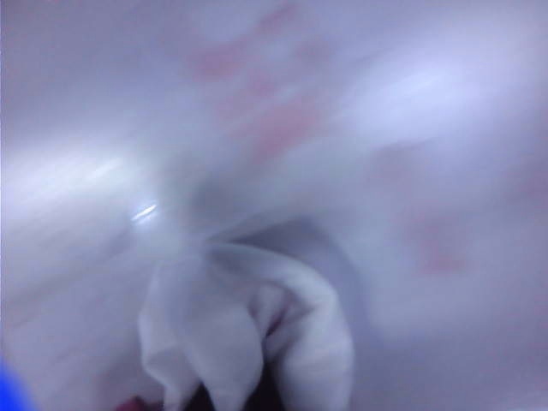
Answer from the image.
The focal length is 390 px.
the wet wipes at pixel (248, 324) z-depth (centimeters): 10.4
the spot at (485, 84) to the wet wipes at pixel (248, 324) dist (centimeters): 8.3
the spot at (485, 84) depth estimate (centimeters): 9.0
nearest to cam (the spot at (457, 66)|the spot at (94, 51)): spot at (457, 66)
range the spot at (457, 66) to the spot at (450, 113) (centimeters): 1.1
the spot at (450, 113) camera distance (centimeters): 9.3
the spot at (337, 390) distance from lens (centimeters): 10.5
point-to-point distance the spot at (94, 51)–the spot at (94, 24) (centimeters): 0.7
